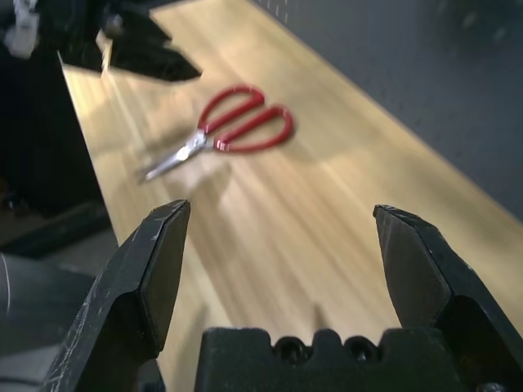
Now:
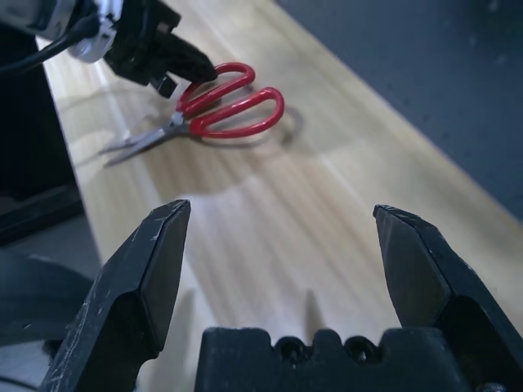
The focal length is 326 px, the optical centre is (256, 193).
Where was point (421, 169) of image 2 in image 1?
[417, 171]
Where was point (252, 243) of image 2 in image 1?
[259, 245]
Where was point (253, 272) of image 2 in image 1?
[260, 271]
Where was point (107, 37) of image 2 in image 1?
moved
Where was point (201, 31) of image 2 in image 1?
[210, 53]
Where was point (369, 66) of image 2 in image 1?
[366, 76]
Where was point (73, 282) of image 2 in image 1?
hidden
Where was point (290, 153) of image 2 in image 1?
[292, 161]
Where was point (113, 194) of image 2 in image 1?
[134, 205]
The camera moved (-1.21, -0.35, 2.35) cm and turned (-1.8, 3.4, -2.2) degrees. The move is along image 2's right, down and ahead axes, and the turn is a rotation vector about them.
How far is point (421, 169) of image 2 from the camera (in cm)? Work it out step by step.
In image 1: (417, 171)
Lens distortion: small
With the camera's turn undone = (417, 171) rotated by (1.8, -3.4, 2.2) degrees = (395, 167)
Parallax in x = 395 - 421 = -26 px
Pixels from centre = 395 - 256 = 139 px
Depth = (focal length * move right - pixels from centre * move ahead) / parallax = (326 * (-1.21) - 139 * 2.35) / (-26) = (-394.46 - 326.65) / (-26) = -721.11 / (-26) = 27.7 cm
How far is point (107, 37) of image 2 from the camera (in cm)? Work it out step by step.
In image 1: it moved, so can't triangulate
Depth by eye: about 22.5 cm
